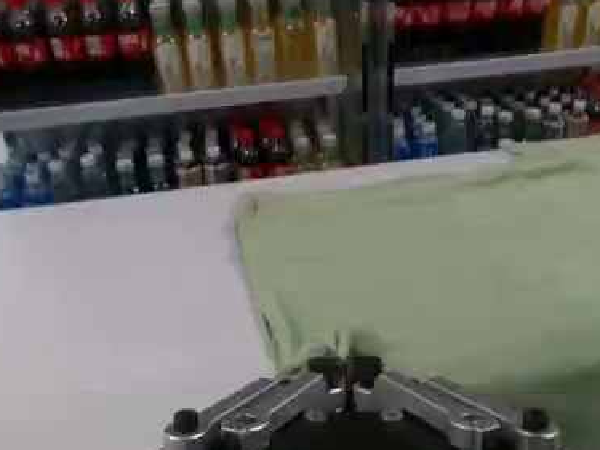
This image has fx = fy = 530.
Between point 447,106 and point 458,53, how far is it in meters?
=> 0.16 metres.
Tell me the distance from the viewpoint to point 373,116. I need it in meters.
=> 1.23 metres.
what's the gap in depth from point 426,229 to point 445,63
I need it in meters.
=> 0.82 metres.
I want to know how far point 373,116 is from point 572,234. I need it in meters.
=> 0.84 metres.
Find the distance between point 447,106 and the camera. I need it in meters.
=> 1.44 metres.
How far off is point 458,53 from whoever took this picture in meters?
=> 1.32 metres.
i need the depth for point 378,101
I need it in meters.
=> 1.21 metres.
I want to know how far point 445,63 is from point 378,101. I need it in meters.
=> 0.22 metres.
